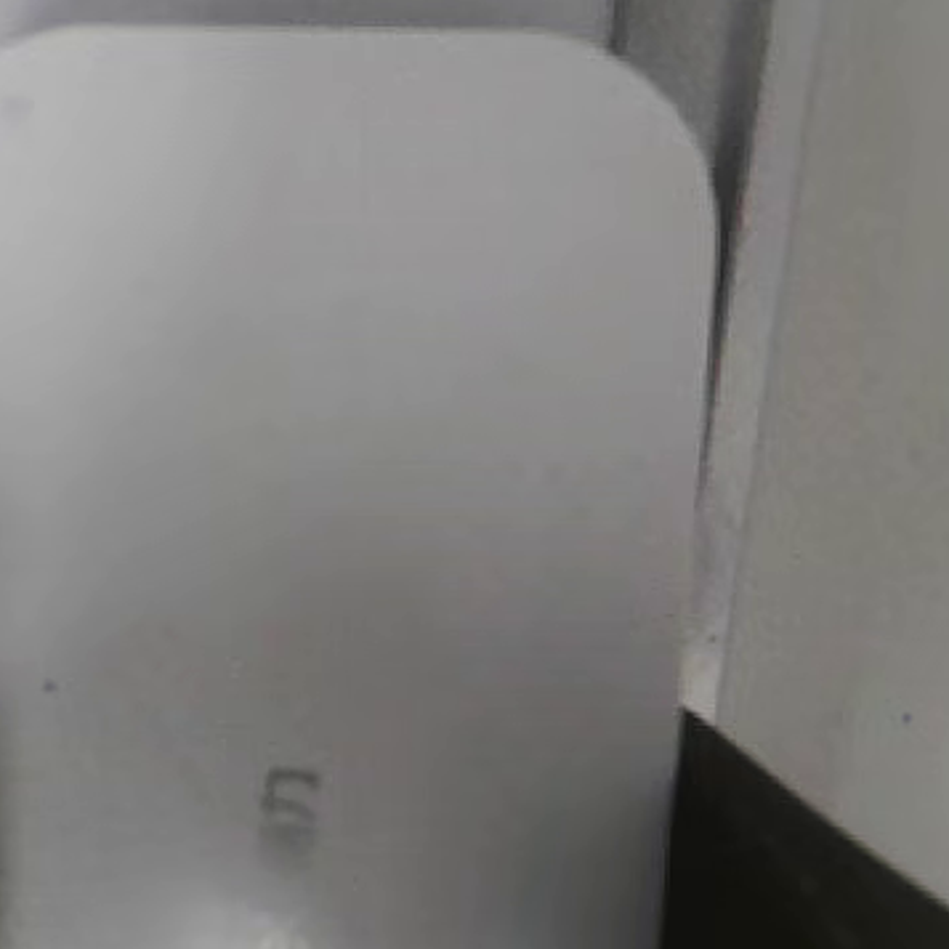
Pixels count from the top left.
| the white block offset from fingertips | 0.0 inches to the right, 1.0 inches up and 0.6 inches back |
